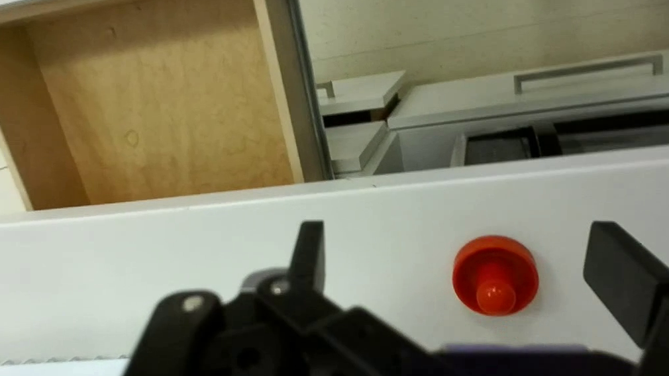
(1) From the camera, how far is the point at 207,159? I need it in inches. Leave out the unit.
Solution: 26.0
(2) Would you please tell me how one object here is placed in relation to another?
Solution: The round red object is on the white surface.
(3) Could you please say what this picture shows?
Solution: A black gripper is in front of a white surface with a round red object on it, with an open wooden-lined drawer and white drawer fronts beyond.
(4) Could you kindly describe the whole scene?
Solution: Black gripper parts fill the bottom and right edge of the view, in front of a long white surface holding a round red object with a knob in its middle. Behind it, an empty drawer with a light wooden interior is at the upper left. White drawer fronts with grey handles are at the upper right, next to a pale floor.
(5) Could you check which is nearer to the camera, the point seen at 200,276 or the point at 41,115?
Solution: point seen at 200,276
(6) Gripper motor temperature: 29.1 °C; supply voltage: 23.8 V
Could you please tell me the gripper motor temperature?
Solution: The gripper motor temperature is 29.1 °C.
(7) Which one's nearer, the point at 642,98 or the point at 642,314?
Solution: point at 642,314
